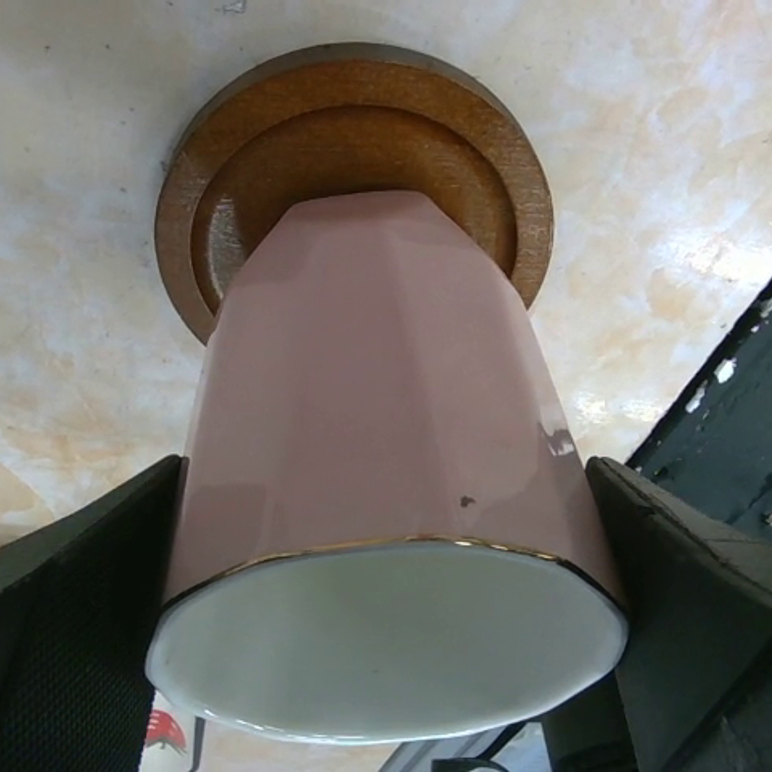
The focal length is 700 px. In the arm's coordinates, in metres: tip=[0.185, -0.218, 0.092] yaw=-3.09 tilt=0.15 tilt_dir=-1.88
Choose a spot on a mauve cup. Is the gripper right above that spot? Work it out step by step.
Mauve cup: at (394, 611)
Where the gripper would land: (389, 476)
Gap right in the image ≈ -0.001 m
Gap up in the image ≈ 0.022 m (as if seen from straight overhead; perspective puts the point's pixel below the landing spot)
Image right, in the arm's axes = (cos(yaw), sin(yaw)) = (cos(-3.09), sin(-3.09)) = (-0.999, -0.052)
Image up, in the arm's axes = (-sin(yaw), cos(yaw)) = (0.052, -0.999)
Move = gap right * image right + gap up * image up = -0.001 * (-0.999, -0.052) + 0.022 * (0.052, -0.999) = (0.002, -0.022) m
Goal = tip + move = (0.185, -0.218) + (0.002, -0.022) = (0.187, -0.240) m
Length of the move = sqrt(0.002^2 + (-0.022)^2) = 0.022 m
Lined up (within 0.02 m)? 0.022 >= 0.02, so no
